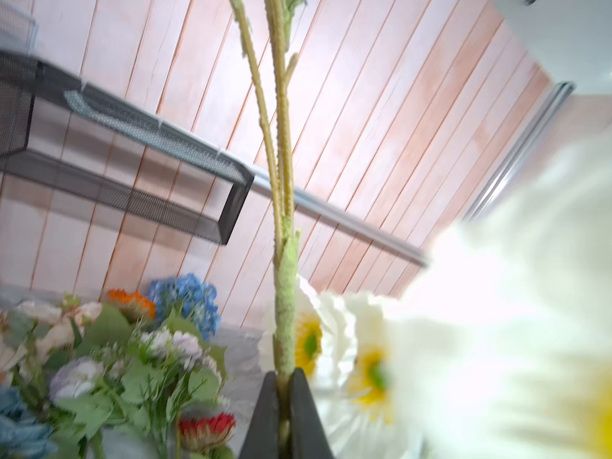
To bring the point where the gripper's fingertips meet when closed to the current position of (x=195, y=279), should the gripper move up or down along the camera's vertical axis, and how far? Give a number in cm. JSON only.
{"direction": "down", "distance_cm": 5.0}

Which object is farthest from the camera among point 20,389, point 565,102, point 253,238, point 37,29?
point 565,102

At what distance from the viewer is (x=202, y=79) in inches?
18.66

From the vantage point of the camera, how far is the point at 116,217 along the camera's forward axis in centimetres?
49.2

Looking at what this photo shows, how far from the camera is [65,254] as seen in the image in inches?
18.69

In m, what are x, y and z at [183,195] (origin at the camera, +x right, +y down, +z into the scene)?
(-0.266, -0.067, 0.532)

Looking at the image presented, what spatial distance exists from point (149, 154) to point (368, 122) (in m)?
0.496

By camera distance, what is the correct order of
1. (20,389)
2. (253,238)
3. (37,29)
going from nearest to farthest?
(20,389) → (37,29) → (253,238)

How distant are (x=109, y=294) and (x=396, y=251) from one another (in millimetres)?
770

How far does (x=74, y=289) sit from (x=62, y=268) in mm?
51

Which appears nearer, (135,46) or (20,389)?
(20,389)

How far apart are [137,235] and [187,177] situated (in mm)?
161

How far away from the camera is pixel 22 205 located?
1.380 ft

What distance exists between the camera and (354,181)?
2.282 feet

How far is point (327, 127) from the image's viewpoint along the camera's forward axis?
61.3 cm

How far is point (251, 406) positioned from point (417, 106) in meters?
0.753

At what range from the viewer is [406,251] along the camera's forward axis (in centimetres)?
80.3

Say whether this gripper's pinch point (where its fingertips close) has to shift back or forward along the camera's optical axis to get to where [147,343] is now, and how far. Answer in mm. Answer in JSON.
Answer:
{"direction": "forward", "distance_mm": 256}

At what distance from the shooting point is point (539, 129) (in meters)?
0.806

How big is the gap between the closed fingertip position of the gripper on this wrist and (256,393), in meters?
0.524

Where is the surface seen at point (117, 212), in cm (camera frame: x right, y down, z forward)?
(-38.4, -3.2, 49.0)

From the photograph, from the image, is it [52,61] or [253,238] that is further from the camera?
[253,238]

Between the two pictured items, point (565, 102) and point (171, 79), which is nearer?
point (171, 79)

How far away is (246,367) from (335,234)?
391mm

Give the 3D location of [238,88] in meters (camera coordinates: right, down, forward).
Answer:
(-0.137, -0.260, 0.506)

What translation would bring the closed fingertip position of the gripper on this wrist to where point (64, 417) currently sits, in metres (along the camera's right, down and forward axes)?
(-0.283, 0.159, 0.187)

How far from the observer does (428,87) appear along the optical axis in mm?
677
